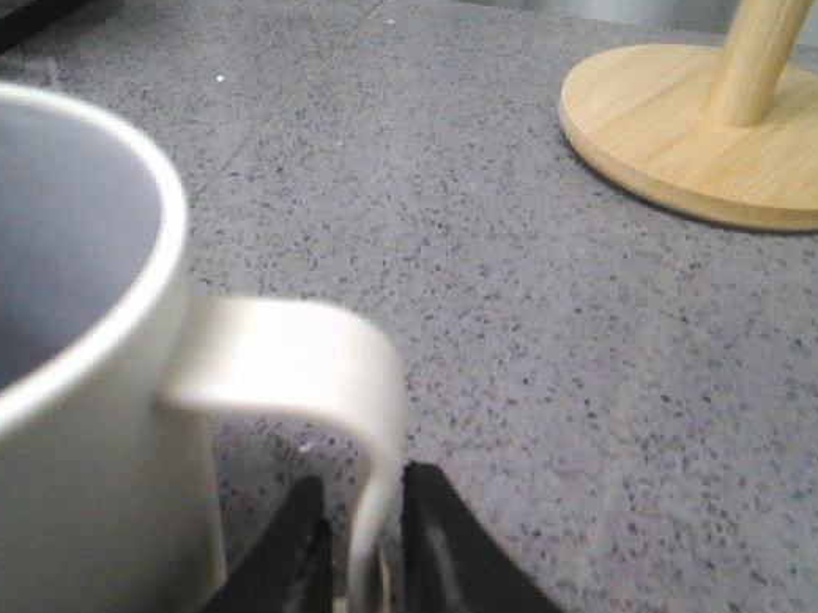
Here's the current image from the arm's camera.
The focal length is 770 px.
Q1. How would the gripper need to translate, in its own coordinates, for its tips to touch the cup at [30, 193]? (Unit: m) Roughly is fine. Answer in JSON. Count right and up and forward as positive.
A1. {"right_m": -0.05, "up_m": 0.05, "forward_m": 0.01}

